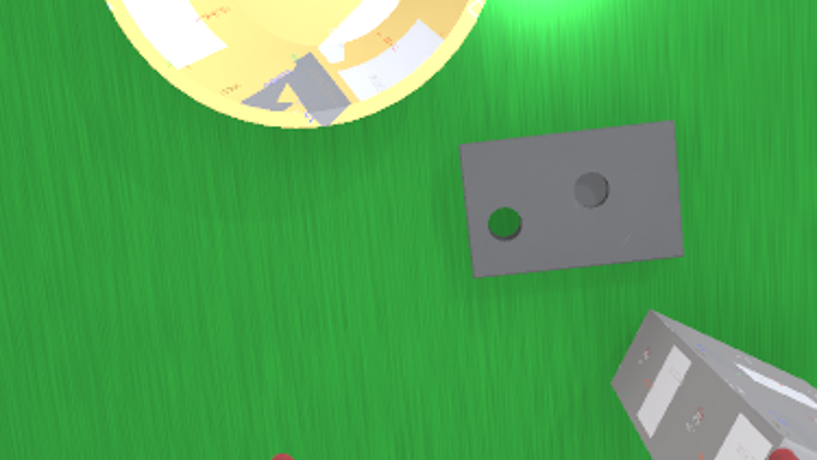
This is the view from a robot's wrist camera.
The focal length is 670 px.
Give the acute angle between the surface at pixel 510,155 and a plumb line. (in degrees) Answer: 90 degrees.
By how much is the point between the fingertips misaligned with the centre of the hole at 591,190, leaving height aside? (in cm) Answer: 5 centimeters.
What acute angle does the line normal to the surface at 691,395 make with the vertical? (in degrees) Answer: 90 degrees.
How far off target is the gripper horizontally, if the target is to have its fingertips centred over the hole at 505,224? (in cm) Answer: 3 centimeters.
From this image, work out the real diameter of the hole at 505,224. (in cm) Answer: 1 centimeter.
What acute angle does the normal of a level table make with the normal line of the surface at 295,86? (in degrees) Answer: 51 degrees.
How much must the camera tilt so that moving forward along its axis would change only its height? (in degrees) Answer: 9 degrees.
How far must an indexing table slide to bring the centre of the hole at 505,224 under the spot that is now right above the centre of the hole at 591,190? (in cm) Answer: 3 centimeters.
